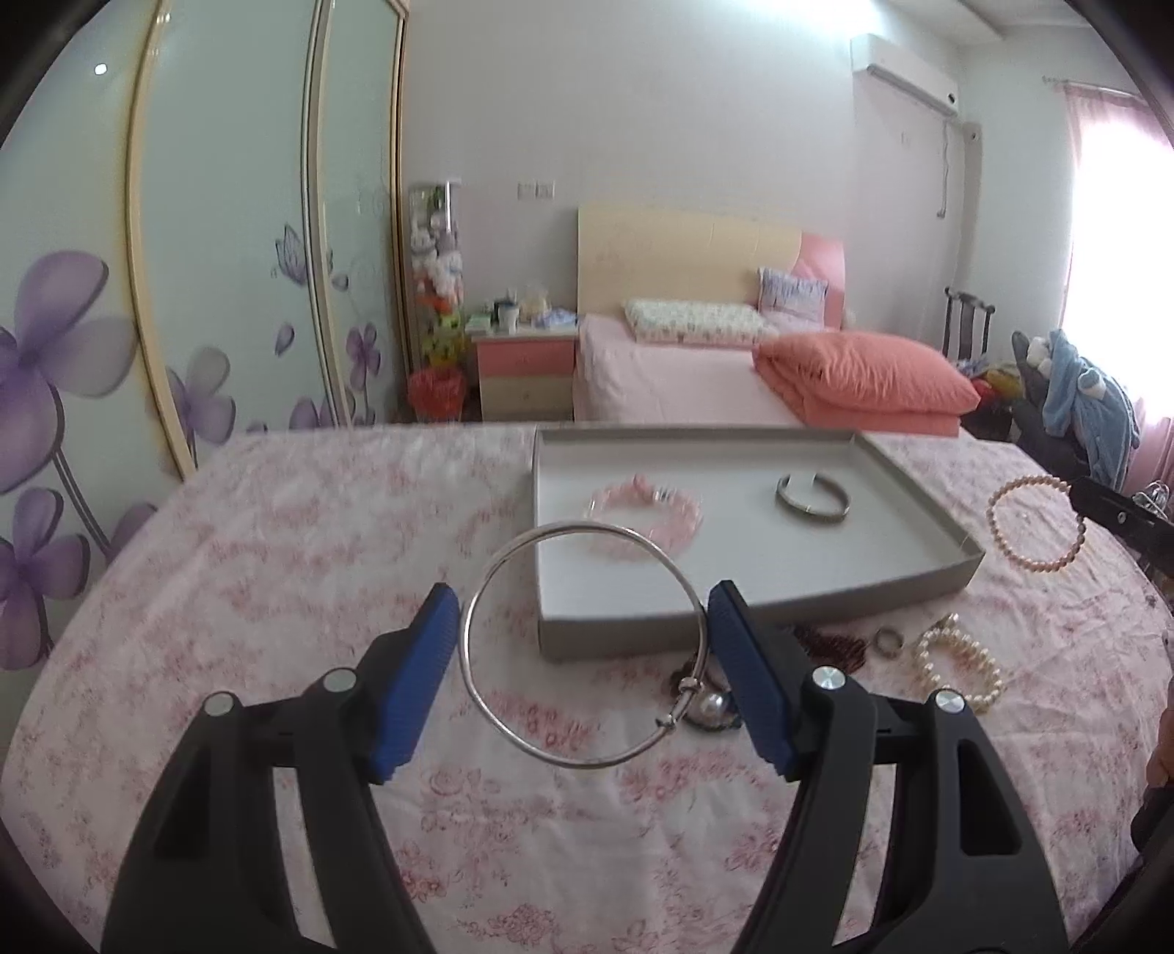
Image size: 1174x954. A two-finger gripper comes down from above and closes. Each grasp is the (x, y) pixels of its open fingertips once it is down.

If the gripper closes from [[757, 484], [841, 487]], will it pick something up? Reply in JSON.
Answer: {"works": false, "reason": "slips"}

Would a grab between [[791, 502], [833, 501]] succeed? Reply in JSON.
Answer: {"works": false, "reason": "misses"}

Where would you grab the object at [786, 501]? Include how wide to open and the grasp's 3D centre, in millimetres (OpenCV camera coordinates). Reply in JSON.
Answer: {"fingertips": [[765, 484], [858, 519]], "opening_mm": 88, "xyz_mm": [192, 19, 348]}

